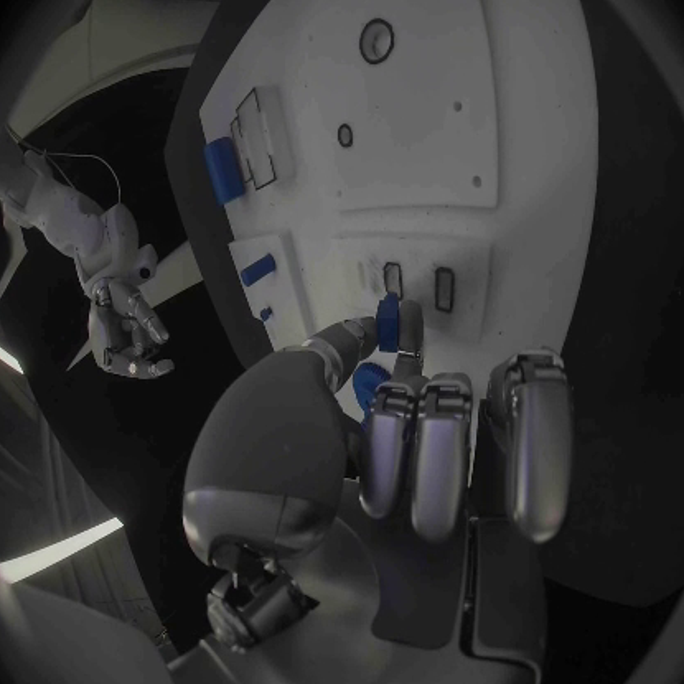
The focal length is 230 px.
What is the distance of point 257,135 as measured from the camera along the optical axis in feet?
0.509

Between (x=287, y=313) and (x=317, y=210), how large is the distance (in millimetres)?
124

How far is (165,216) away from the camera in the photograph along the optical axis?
110.2cm

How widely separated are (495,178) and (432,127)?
36 mm

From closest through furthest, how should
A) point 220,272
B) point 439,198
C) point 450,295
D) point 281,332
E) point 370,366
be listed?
point 439,198 → point 450,295 → point 370,366 → point 281,332 → point 220,272

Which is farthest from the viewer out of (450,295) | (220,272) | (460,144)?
(220,272)

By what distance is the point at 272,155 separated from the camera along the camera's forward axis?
0.155m

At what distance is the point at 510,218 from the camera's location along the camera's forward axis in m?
0.088

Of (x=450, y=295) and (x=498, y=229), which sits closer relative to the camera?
(x=498, y=229)

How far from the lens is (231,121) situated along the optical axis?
0.627 ft

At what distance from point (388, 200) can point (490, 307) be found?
80 millimetres

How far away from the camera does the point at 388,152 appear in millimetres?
109

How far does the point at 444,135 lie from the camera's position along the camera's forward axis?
0.085m

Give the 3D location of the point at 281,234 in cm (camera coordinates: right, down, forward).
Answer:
(-6.1, -8.6, 21.1)

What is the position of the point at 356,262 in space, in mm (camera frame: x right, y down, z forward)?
(11, -48, 165)

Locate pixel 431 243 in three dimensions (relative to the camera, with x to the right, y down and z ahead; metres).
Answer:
(0.051, -0.046, 0.119)

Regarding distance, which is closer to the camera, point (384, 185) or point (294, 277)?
point (384, 185)

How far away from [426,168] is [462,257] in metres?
0.043

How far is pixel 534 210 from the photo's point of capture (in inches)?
3.03

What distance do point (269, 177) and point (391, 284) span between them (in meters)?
0.126

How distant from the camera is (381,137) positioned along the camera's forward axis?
10.7 cm

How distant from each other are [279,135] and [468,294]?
0.569 feet

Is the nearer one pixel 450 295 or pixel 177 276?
pixel 450 295
